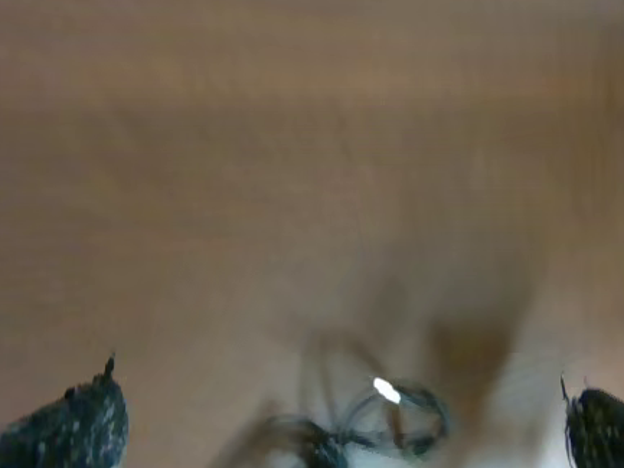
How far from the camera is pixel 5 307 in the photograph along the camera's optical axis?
259 mm

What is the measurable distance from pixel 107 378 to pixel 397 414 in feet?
0.676

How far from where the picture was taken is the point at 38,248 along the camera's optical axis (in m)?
0.267

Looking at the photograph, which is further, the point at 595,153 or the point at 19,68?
the point at 595,153

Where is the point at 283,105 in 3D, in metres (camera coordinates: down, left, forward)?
(-0.089, 0.019, 0.332)

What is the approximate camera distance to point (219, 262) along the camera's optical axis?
307 mm

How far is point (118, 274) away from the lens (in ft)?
0.926

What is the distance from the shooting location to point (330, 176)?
0.344 m

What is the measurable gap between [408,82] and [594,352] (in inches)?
13.40

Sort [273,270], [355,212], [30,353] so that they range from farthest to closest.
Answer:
[355,212] → [273,270] → [30,353]

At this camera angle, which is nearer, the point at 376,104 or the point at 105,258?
the point at 105,258

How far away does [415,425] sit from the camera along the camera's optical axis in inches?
14.23

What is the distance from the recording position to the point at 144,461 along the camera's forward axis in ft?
0.920

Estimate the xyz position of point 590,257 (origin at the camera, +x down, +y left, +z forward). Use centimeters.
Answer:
(2.4, -29.5, 46.7)

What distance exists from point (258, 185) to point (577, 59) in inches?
15.31

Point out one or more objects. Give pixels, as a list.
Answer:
- cables (358, 425)

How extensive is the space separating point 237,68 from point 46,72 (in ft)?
0.357

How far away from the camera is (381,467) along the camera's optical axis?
13.61 inches
